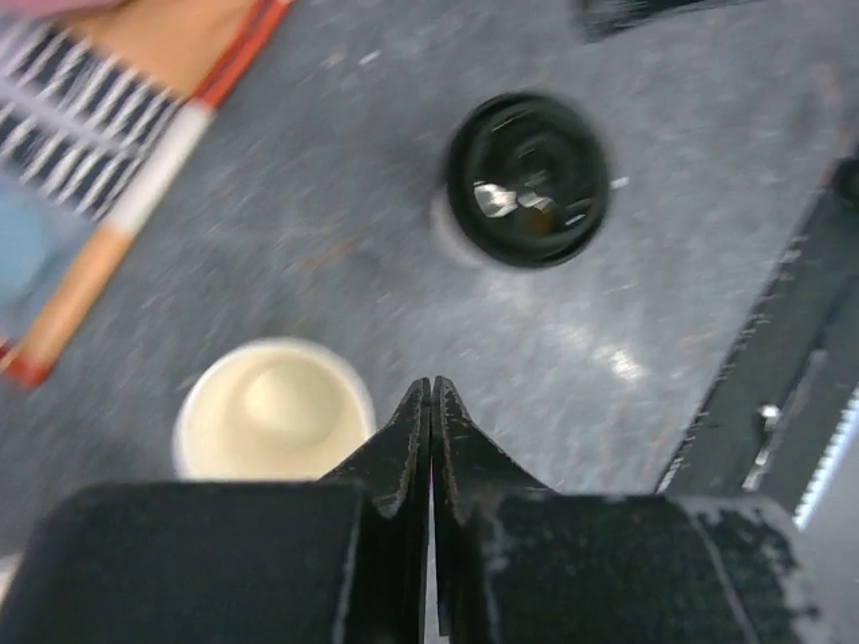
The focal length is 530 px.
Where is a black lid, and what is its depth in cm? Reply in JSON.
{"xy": [526, 150], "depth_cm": 25.5}
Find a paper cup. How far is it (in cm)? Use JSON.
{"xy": [278, 409], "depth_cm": 34.7}
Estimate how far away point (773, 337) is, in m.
0.421
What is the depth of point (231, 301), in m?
0.348
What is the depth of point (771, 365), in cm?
42.0
